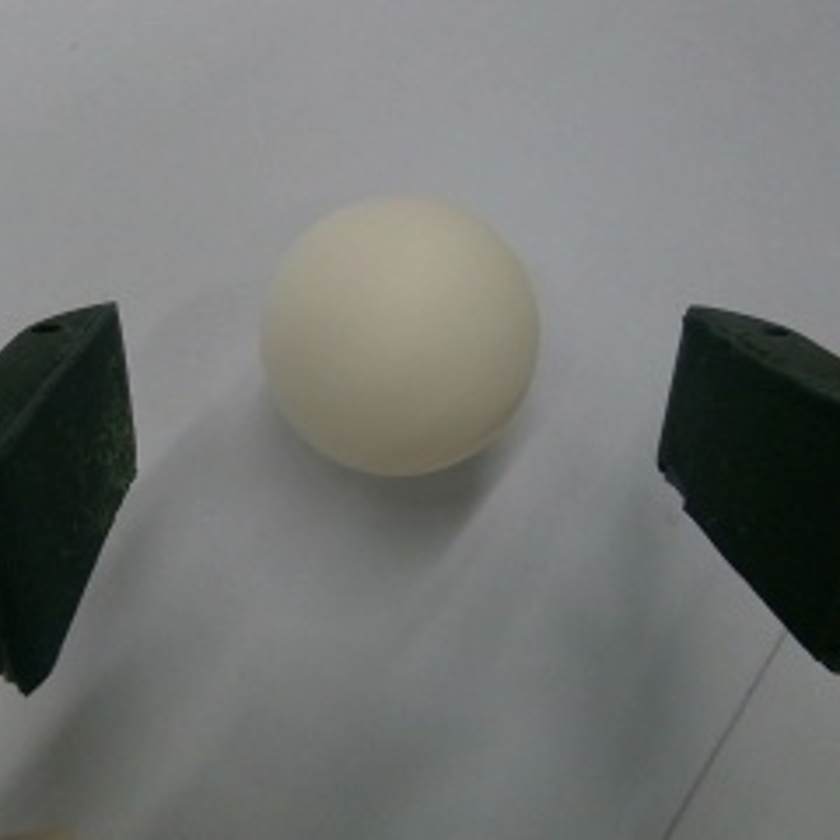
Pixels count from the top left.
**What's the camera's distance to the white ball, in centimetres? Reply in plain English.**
Around 9.5 centimetres.

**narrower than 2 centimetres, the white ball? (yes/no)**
no

